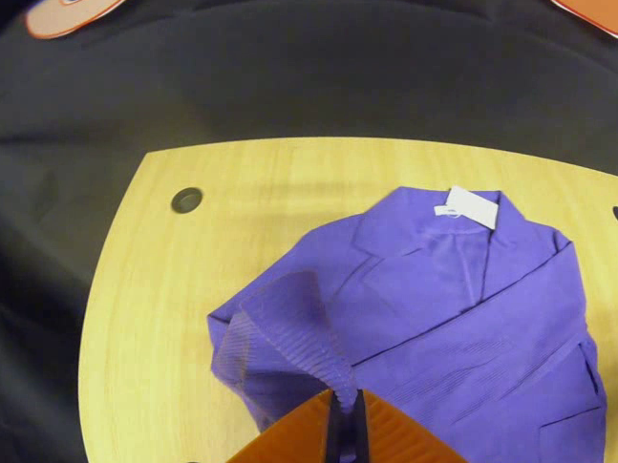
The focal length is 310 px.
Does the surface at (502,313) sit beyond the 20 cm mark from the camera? Yep
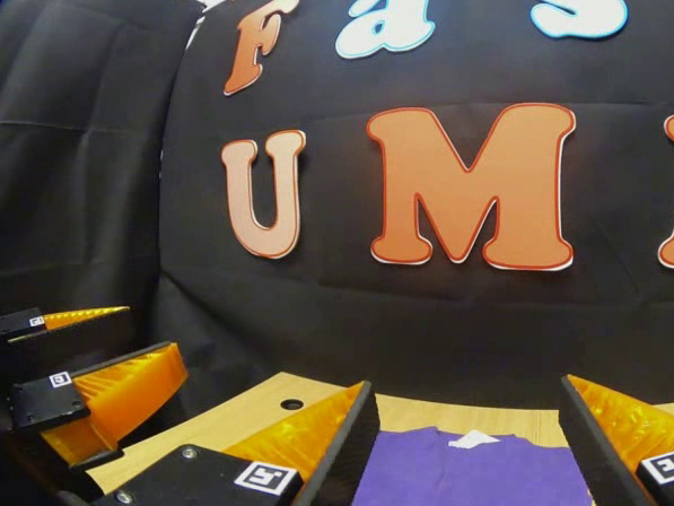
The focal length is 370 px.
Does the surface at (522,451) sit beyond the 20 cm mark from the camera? Yep
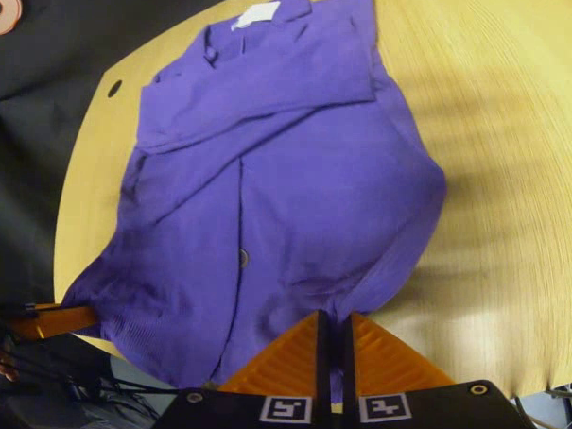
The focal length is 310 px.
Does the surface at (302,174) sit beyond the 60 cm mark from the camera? Nope
